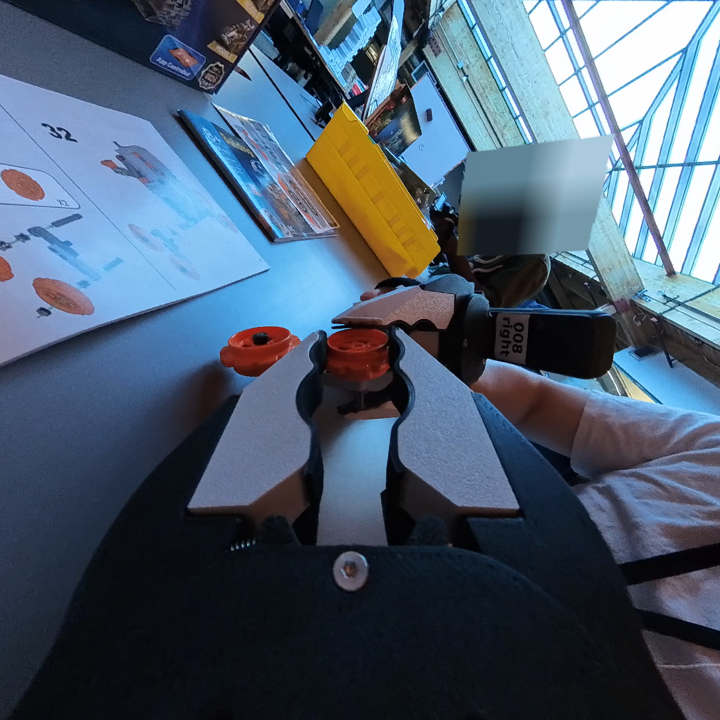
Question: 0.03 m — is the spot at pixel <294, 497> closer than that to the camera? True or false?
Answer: false

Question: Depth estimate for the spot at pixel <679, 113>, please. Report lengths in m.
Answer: around 4.915 m

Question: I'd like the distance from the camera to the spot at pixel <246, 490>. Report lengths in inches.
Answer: around 2.6 in

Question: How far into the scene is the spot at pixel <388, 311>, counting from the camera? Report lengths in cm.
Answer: around 16.6 cm

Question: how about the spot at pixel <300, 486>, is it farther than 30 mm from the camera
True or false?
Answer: true

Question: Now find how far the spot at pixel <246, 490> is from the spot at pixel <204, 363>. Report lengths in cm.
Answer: around 10.1 cm

